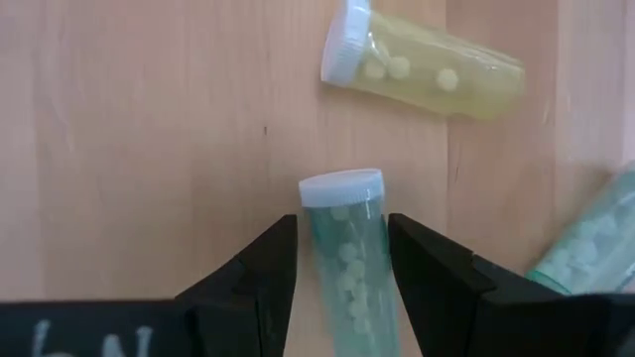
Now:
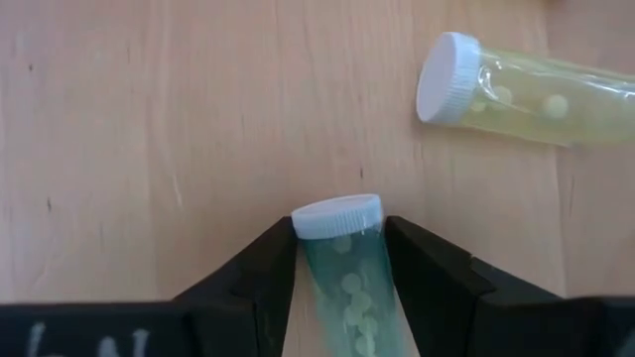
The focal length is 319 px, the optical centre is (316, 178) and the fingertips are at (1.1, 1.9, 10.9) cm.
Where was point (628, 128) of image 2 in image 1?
[505, 102]
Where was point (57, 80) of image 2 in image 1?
out of view
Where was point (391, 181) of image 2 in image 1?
[296, 142]
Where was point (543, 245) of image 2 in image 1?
[433, 203]
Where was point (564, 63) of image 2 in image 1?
[455, 38]
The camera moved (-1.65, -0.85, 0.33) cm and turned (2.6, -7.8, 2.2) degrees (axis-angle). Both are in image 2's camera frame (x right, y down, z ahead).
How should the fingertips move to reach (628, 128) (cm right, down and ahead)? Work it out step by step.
Same point in image 1: (505, 102)
Lens distortion: small
Without the rotation = (505, 102) rotated by (-2.6, 7.8, -2.2) degrees = (563, 102)
Disparity in x = 563 - 628 = -65 px
Pixels from centre = 563 - 316 = 247 px
Depth = (focal length * move right - pixels from centre * move ahead) / disparity = (319 * (-1.65) - 247 * 0.33) / (-65) = (-526.35 - 81.51) / (-65) = -607.86 / (-65) = 9.4 cm
Right of the camera = (x - centre x) * depth / focal length = (628 - 316) * 9.4 / 319 = 9.2 cm
Down from the camera = (y - centre y) * depth / focal length = (128 - 178) * 9.4 / 319 = -1.5 cm
From the fingertips = (right, down, depth) - fingertips = (9.2, -1.5, 9.4) - (1.1, 1.9, 10.9) = (8.1, -3.4, -1.5) cm
Would the fingertips close on that exact spot? no
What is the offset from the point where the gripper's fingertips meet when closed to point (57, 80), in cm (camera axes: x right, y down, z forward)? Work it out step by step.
Same point in image 1: out of view, so can't triangulate
Depth by eye ~ 9.8 cm
Right of the camera = (x - centre x) * depth / focal length = (57 - 316) * 9.8 / 319 = -8.0 cm
Down from the camera = (y - centre y) * depth / focal length = (80 - 178) * 9.8 / 319 = -3.0 cm
From the fingertips = (right, down, depth) - fingertips = (-8.0, -3.0, 9.8) - (1.1, 1.9, 10.9) = (-9.1, -4.9, -1.1) cm
Would the fingertips close on that exact spot? no
